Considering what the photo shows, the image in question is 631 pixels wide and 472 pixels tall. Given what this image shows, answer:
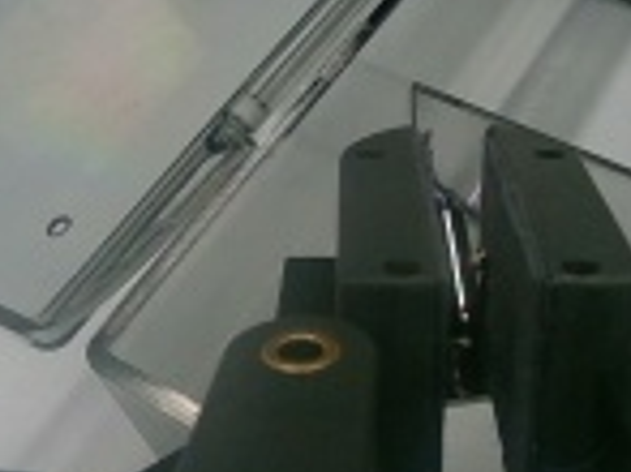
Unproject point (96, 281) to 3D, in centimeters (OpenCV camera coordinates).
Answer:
(-3.4, 0.7, 15.2)

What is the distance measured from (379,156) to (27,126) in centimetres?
9.1

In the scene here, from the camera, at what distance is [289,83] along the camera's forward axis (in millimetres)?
110

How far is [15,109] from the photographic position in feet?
0.573

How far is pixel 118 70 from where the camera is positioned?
0.178m

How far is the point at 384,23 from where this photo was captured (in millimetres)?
116

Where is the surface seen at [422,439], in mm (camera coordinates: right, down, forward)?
(10, 18, 83)

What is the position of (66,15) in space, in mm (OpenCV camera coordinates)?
(-49, -44, 188)

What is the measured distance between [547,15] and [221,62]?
6.2 centimetres

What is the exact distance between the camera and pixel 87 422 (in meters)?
0.138

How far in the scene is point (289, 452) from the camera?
63 millimetres

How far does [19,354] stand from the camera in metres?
0.146

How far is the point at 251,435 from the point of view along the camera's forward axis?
0.065 m

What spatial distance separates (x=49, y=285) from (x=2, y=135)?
35 millimetres

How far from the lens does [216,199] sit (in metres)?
0.102
